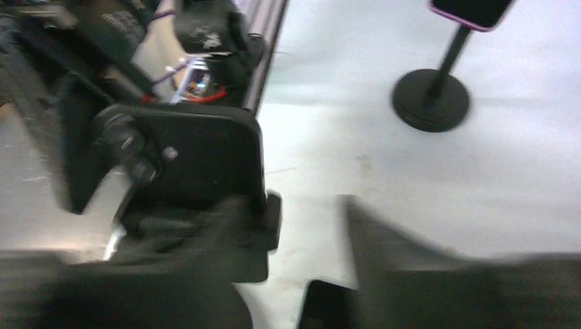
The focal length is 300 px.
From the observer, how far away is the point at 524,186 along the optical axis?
371 mm

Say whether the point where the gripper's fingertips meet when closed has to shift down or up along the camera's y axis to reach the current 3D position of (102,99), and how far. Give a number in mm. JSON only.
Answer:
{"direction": "up", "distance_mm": 61}

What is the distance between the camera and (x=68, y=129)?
18.0 cm

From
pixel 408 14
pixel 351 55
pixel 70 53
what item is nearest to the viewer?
pixel 70 53

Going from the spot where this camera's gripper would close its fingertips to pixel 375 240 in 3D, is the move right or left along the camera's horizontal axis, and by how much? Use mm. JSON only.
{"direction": "right", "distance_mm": 25}

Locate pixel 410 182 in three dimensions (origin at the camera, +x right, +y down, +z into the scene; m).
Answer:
(0.152, 0.023, 0.383)

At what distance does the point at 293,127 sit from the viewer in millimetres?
438

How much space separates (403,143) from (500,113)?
0.512 ft

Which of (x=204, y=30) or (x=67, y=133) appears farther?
(x=204, y=30)

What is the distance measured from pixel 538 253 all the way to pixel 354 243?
354 millimetres

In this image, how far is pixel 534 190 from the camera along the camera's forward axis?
36.7 centimetres

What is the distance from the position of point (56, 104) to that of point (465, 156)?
1.427ft

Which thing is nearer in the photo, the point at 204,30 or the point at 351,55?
the point at 204,30

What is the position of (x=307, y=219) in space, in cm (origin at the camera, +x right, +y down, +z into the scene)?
(1.8, 6.8, 36.8)

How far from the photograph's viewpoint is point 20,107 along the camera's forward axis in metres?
0.178

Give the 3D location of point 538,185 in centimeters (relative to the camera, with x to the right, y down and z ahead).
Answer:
(31.1, 2.6, 37.0)

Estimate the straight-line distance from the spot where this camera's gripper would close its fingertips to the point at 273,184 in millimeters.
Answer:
247

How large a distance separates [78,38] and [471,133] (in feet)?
1.477

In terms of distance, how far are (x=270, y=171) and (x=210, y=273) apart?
325mm

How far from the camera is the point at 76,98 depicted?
17.9 centimetres

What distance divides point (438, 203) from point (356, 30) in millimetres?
343

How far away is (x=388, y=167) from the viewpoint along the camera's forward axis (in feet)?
1.299

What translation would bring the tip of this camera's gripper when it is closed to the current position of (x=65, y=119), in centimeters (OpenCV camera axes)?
(-13.6, -4.5, 2.6)

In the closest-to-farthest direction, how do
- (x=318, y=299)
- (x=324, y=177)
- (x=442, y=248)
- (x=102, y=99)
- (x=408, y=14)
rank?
1. (x=102, y=99)
2. (x=318, y=299)
3. (x=442, y=248)
4. (x=324, y=177)
5. (x=408, y=14)

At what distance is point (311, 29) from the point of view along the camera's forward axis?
54.4 cm

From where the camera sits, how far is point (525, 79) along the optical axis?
0.456 m

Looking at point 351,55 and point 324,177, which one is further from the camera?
point 351,55
